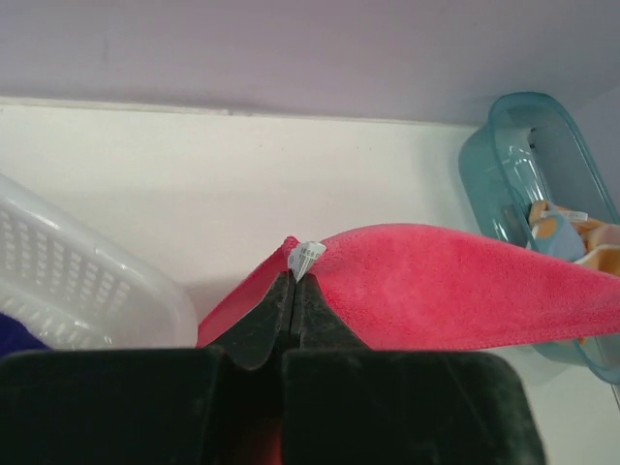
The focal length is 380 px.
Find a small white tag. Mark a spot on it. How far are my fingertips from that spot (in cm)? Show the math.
Where the fingertips would meet: pixel (297, 279), depth ≈ 14.9 cm
Small white tag: pixel (302, 257), depth ≈ 13.9 cm
Forward = object depth - fingertip depth = 13.9 - 14.9 = -1.0 cm
Right of the fingertips ≈ 0.2 cm
Down from the fingertips ≈ -0.9 cm
Straight-line distance = √(forward² + right² + down²) = √((-1.0)² + 0.2² + (-0.9)²) = 1.4 cm
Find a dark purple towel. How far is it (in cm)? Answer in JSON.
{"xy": [15, 339], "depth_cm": 24.0}
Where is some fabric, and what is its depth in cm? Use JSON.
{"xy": [410, 286], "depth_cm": 19.1}
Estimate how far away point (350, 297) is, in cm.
17.3
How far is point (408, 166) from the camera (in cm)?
48.1
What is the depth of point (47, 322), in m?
0.265
